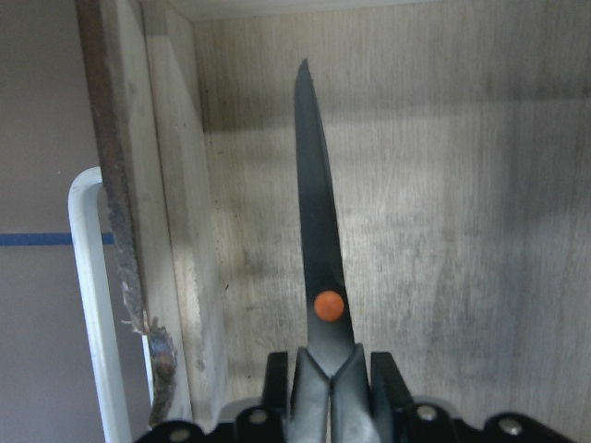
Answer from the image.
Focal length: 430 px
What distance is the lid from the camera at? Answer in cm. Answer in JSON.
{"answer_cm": null}
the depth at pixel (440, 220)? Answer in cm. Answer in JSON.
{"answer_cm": 21.8}
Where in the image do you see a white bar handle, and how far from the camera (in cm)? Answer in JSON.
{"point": [88, 304], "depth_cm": 20.2}
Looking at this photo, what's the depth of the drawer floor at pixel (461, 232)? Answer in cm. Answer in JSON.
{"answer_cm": 21.9}
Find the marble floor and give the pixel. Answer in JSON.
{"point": null}
